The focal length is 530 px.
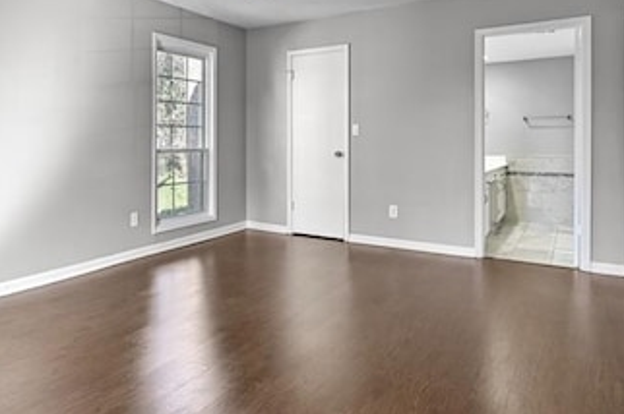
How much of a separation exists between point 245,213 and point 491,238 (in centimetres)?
276

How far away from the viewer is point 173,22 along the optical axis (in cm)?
501

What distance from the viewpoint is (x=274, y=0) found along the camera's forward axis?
5.00 m

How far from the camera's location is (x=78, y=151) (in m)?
4.08

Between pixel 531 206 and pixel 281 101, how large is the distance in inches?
156

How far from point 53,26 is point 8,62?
53 centimetres

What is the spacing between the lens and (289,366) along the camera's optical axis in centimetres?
280

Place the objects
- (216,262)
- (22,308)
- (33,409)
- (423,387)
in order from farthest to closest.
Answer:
(216,262), (22,308), (423,387), (33,409)

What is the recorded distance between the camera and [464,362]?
3.03 meters

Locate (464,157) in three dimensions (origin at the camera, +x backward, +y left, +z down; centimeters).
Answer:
(-538, -137, -50)

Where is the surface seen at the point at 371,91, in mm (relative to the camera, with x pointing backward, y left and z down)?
(-5709, -587, -1237)

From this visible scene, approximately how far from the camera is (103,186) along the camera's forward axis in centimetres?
435

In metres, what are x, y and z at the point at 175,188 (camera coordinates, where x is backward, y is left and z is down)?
(-5.42, 1.45, -0.20)

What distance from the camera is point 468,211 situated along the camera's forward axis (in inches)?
214

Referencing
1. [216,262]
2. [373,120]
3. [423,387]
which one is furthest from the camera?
[373,120]

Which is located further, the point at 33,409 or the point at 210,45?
the point at 210,45

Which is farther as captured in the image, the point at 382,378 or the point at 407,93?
the point at 407,93

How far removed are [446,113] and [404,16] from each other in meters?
1.07

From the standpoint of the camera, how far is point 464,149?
537 cm

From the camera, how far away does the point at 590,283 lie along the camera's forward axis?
4718 millimetres

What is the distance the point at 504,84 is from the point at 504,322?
570 centimetres

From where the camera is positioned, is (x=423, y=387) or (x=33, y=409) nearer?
(x=33, y=409)

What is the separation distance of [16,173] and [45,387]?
1.88 meters
